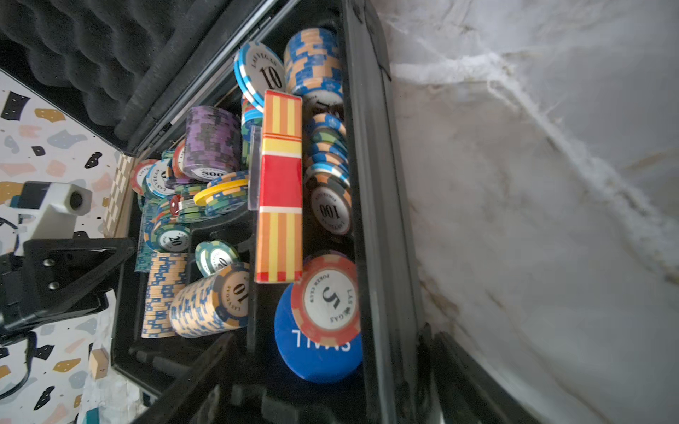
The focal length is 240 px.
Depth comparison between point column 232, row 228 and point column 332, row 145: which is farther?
Point column 232, row 228.
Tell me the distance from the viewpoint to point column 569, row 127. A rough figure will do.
Around 9 cm.
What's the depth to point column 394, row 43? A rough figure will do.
Around 15 cm.
